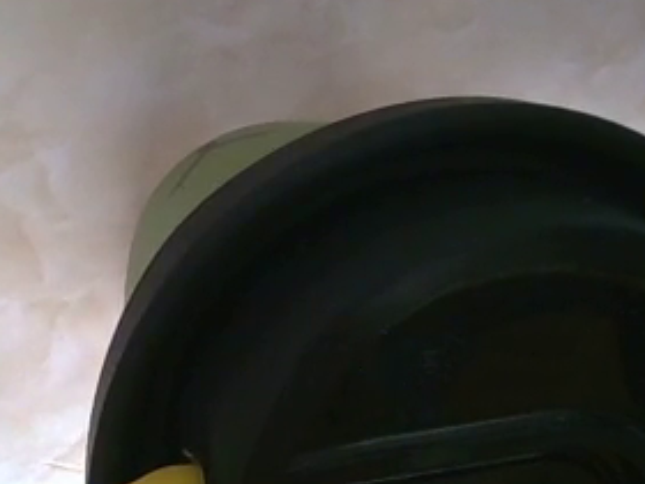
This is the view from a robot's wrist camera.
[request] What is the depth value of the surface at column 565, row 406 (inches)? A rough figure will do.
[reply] Approximately 4 in.
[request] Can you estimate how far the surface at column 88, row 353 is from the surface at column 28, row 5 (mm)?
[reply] Around 78 mm.
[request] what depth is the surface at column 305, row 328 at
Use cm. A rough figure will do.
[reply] Its depth is about 9 cm.
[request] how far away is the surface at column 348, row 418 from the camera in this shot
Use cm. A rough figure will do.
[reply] 10 cm.
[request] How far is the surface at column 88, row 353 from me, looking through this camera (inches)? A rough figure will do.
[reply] Estimated at 8 in.
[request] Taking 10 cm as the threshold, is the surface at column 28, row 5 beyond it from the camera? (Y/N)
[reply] Y
